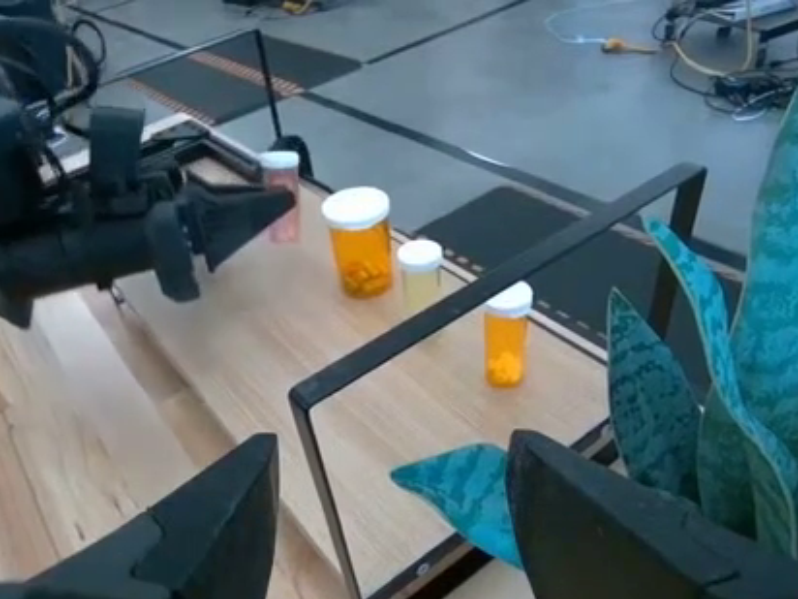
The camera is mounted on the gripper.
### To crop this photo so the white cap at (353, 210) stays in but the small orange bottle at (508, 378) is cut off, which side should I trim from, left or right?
right

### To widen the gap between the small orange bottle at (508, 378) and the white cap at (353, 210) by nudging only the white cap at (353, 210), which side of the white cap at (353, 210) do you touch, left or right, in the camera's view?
right

